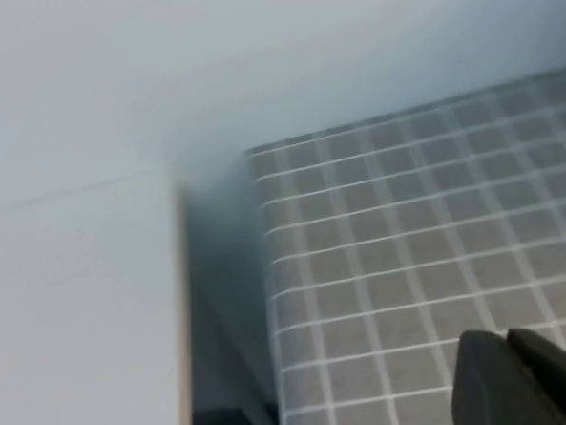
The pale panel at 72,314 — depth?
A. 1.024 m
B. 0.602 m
B
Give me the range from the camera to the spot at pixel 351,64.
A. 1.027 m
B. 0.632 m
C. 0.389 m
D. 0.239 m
B
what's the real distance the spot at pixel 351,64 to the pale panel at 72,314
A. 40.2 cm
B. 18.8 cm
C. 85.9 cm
A
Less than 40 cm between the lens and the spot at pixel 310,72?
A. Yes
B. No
B
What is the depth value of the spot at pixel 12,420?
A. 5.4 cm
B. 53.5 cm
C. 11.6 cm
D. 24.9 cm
B
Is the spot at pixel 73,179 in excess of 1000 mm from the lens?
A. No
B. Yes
A
